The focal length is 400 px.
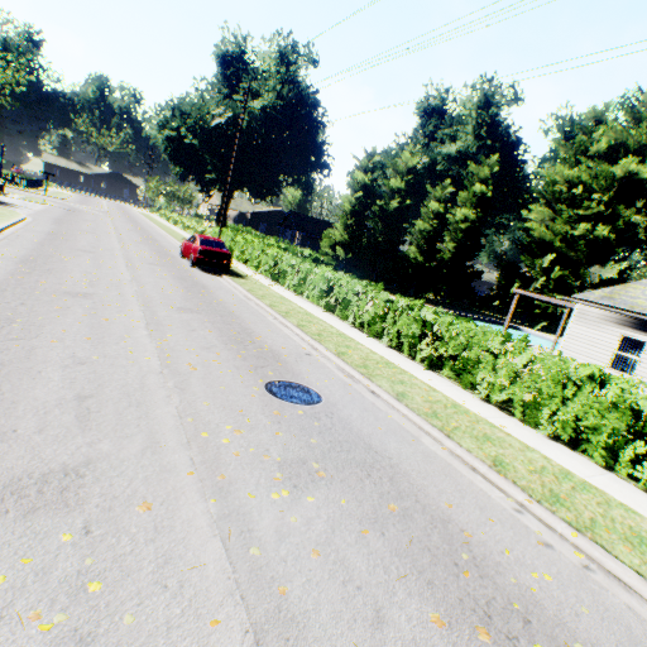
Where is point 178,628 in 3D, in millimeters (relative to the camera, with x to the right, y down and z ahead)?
(-1021, 2161, 2814)

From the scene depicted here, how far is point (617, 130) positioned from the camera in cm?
3852

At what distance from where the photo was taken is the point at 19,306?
28.1ft

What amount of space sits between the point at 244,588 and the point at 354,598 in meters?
0.95

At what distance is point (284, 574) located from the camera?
3.50 metres

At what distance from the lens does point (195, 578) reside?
10.6 feet

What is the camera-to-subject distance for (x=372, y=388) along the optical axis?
29.7ft

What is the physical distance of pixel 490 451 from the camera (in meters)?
7.09

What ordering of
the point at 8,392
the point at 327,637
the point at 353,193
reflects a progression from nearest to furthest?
the point at 327,637
the point at 8,392
the point at 353,193

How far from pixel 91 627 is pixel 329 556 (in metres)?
1.99

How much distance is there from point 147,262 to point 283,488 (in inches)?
654

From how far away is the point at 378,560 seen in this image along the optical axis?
3.94 m

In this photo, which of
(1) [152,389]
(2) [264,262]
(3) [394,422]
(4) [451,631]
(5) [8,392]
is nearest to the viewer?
(4) [451,631]

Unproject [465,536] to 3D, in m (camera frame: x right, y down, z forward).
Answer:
(1.69, 2.53, 4.68)

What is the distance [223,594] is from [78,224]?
2901 cm

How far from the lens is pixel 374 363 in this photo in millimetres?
11073

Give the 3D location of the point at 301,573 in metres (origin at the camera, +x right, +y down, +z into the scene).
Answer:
(-0.20, 2.24, 3.55)

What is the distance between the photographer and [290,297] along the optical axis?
1890cm

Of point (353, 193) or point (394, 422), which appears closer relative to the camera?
point (394, 422)

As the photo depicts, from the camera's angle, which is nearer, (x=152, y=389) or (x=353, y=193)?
(x=152, y=389)

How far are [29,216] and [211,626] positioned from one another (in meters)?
27.5

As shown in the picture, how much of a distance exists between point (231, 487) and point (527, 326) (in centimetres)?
4691

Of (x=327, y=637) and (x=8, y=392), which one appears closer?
(x=327, y=637)
